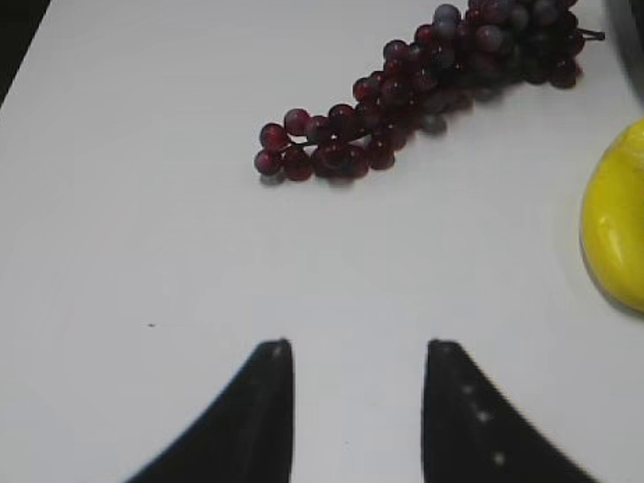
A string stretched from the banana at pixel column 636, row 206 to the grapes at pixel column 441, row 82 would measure 14.1 cm.
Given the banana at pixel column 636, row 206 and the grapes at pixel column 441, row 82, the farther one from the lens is the grapes.
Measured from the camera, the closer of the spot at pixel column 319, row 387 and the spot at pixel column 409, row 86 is the spot at pixel column 319, row 387.
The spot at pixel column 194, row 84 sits 48.9 cm from the camera.
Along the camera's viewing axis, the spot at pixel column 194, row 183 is 43.4 cm out.
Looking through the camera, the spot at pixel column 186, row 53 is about 50.9 cm away.
